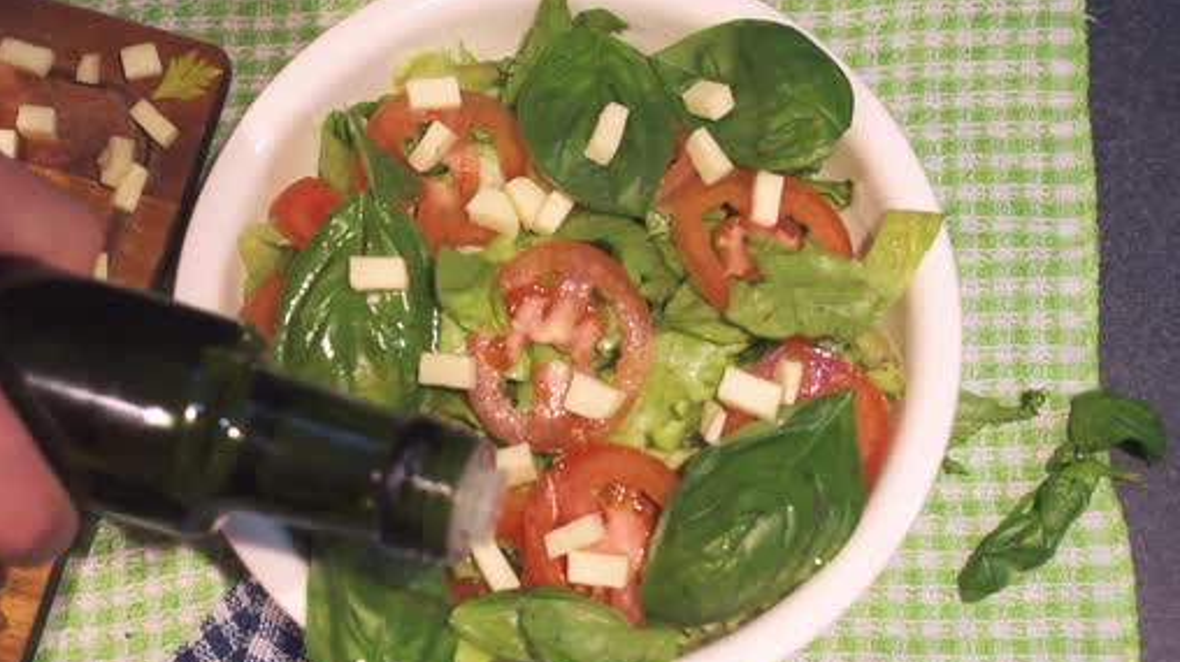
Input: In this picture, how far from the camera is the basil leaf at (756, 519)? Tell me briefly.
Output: Estimated at 616 millimetres.
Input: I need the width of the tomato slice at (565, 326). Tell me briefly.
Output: 53 millimetres or so.
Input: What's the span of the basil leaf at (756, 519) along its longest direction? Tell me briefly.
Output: Looks like 81 millimetres.
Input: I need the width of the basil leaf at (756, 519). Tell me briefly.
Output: Looks like 47 millimetres.
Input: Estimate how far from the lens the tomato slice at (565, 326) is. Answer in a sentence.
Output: I'd estimate 648 millimetres.
